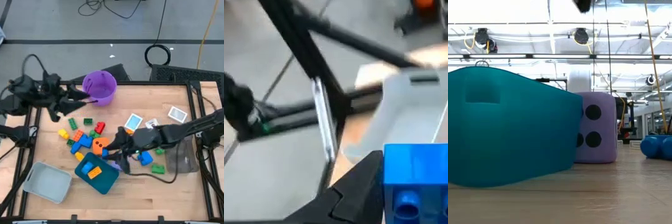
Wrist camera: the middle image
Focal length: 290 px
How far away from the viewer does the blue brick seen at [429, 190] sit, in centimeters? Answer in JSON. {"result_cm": 8.5}
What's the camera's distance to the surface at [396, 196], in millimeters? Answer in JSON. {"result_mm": 88}
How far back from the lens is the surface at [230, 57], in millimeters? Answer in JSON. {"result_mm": 4311}
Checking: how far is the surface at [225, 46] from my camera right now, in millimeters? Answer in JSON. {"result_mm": 4785}
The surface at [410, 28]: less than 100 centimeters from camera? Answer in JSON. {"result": false}
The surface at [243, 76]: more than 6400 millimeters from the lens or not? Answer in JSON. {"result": false}
